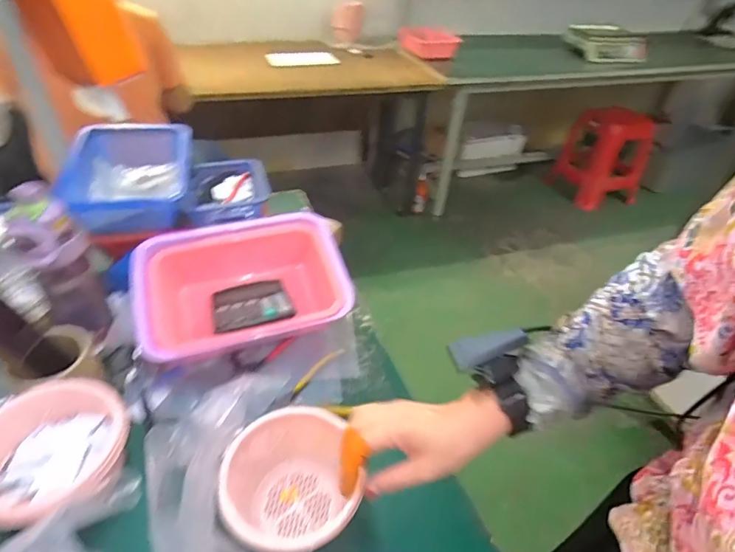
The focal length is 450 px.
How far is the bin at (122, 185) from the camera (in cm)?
82.8
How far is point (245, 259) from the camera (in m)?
0.671
